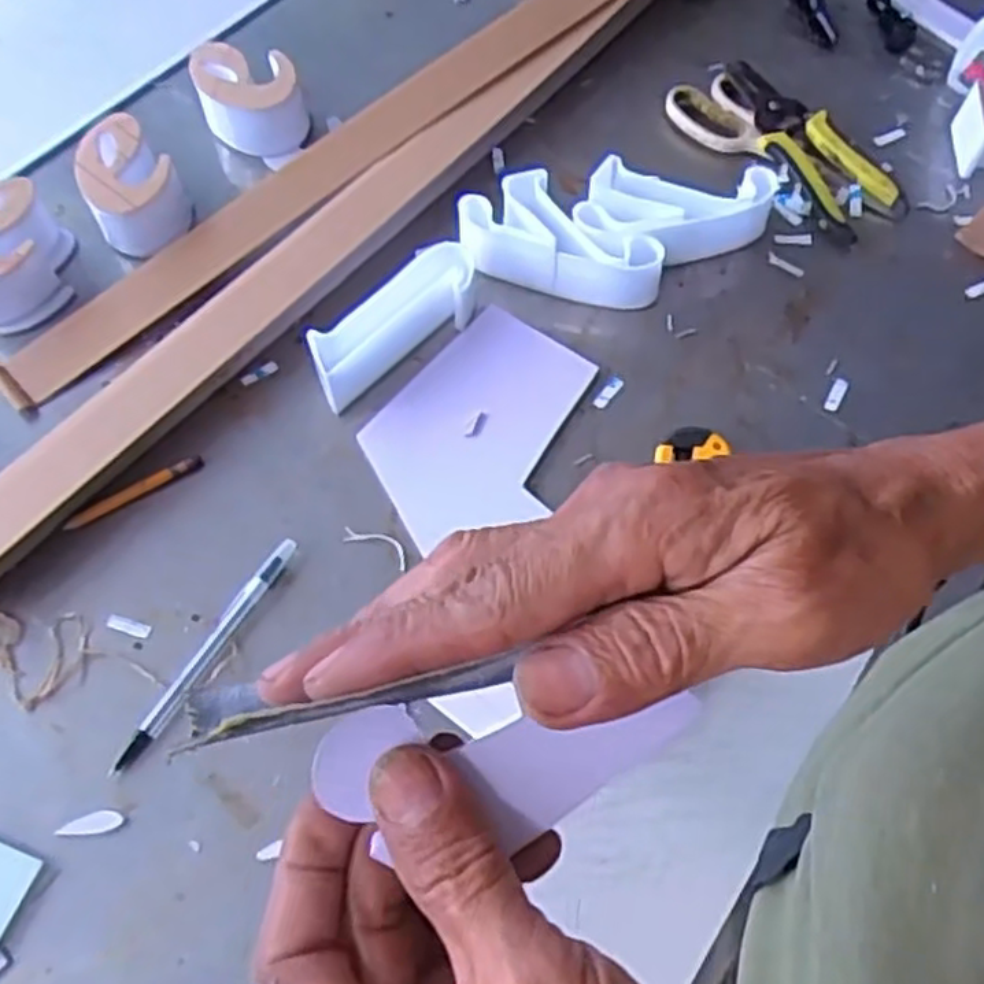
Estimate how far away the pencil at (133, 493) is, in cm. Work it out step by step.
Edge pixels: (63, 527), (202, 458)
True size across the line of sight ≈ 9.3 cm
Size in the image = √((202 − 63)² + (527 − 458)²) = 155 px
Focal length ≈ 940 px
Depth = focal length × true size / size in the image = 940 × 9.3 / 155 = 56.4 cm
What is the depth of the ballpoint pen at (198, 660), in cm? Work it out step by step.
Edge pixels: (293, 540), (117, 773)
True size across the line of sight ≈ 16.0 cm
Size in the image = √((293 − 117)² + (773 − 540)²) = 292 px
Depth = focal length × true size / size in the image = 940 × 16.0 / 292 = 51.5 cm
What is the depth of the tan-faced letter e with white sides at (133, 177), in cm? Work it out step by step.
Edge pixels: (97, 123), (163, 248)
True size across the line of sight ≈ 9.8 cm
Size in the image = √((163 − 97)² + (248 − 123)²) = 141 px
Depth = focal length × true size / size in the image = 940 × 9.8 / 141 = 65.3 cm
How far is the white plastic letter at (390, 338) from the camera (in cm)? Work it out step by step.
Edge pixels: (319, 375), (475, 266)
True size across the line of sight ≈ 12.1 cm
Size in the image = √((475 − 319)² + (375 − 266)²) = 190 px
Depth = focal length × true size / size in the image = 940 × 12.1 / 190 = 59.9 cm
